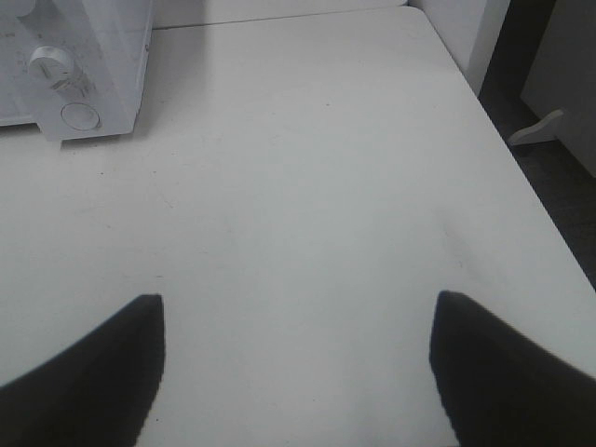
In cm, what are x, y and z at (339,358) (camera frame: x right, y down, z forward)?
(3.1, 11.8, 35.7)

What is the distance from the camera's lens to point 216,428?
32.9 centimetres

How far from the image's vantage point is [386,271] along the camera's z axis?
15.97 inches

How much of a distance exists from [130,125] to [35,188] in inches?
4.54

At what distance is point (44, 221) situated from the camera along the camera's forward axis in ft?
1.50

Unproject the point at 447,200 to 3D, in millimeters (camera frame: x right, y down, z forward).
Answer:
(146, -4, 457)

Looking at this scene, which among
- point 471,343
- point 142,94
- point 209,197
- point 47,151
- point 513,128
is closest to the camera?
point 471,343

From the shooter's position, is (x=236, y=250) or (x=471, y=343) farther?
(x=236, y=250)

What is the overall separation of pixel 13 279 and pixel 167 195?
0.15 m

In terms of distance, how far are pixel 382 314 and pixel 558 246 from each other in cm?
17.7

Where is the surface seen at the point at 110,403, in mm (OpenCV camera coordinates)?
(-35, 37, 88)

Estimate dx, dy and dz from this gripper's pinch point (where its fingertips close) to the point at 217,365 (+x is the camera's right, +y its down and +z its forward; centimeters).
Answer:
(-6.2, 9.2, 23.8)

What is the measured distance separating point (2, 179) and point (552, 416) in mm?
553

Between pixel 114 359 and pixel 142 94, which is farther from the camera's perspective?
pixel 142 94

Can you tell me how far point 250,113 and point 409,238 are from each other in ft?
0.81

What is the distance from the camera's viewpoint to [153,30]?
67.8cm

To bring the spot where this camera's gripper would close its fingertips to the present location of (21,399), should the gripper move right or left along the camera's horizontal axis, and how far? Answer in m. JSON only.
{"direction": "left", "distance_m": 0.042}

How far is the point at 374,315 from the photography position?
0.38 meters

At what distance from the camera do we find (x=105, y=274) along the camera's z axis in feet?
1.36

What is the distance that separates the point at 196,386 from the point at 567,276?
319 millimetres

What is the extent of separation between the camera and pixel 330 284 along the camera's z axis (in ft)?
1.31

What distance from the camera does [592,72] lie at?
1.25m

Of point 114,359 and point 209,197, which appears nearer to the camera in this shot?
point 114,359

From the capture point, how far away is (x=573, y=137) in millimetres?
1369

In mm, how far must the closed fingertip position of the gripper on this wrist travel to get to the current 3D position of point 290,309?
270

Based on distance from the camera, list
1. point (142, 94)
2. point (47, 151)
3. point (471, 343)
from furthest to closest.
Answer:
point (142, 94), point (47, 151), point (471, 343)

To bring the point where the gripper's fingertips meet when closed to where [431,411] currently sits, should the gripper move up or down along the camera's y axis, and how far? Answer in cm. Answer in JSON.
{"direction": "down", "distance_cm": 11.4}
